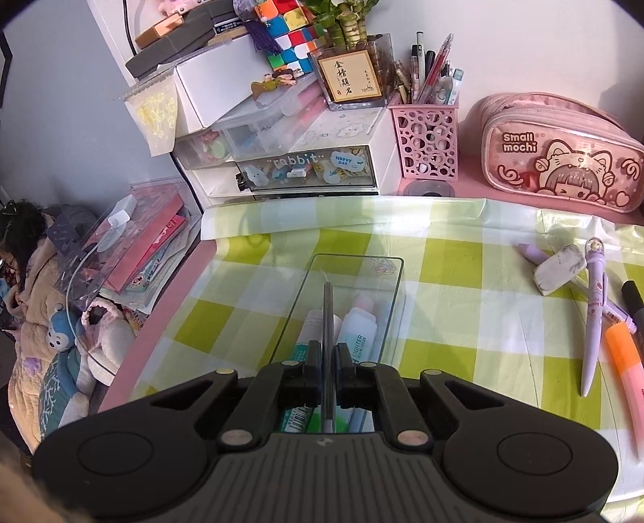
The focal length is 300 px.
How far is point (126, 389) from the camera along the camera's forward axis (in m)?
0.255

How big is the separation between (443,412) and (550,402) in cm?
15.5

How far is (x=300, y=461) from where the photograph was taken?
0.163 feet

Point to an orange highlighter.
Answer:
(626, 362)

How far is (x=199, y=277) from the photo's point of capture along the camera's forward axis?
1.083ft

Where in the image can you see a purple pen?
[594, 318]

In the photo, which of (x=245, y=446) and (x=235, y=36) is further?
(x=235, y=36)

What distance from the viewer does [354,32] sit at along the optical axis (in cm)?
22.4

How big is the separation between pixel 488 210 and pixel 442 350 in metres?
0.148

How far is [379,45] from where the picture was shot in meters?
0.229

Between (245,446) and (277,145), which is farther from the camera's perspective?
(277,145)

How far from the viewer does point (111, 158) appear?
0.549 m

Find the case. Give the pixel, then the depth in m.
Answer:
(384,287), 0.251 m

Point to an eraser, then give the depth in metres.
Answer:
(560,270), 0.187 metres

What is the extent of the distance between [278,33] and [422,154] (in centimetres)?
21.3

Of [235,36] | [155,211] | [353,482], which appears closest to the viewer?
[353,482]

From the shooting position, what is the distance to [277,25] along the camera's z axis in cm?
23.4

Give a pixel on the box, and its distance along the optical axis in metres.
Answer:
[354, 278], 0.267 metres

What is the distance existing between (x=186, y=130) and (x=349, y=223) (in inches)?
7.12

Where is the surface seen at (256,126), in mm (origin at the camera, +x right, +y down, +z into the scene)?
(-58, -132, 231)

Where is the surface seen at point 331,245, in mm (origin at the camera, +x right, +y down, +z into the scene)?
(8, -35, 301)

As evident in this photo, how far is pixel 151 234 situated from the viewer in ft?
1.646
